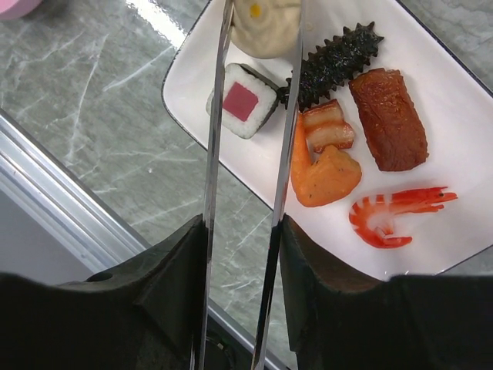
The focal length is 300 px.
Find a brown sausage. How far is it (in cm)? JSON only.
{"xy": [389, 119], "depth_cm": 19.8}
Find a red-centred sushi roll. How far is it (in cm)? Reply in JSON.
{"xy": [245, 100], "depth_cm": 21.0}
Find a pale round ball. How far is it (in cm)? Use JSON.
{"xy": [266, 28], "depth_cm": 17.4}
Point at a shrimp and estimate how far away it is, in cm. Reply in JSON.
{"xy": [396, 202], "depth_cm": 22.1}
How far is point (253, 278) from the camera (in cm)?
31.0
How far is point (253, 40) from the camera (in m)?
0.18
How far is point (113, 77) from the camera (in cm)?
27.0
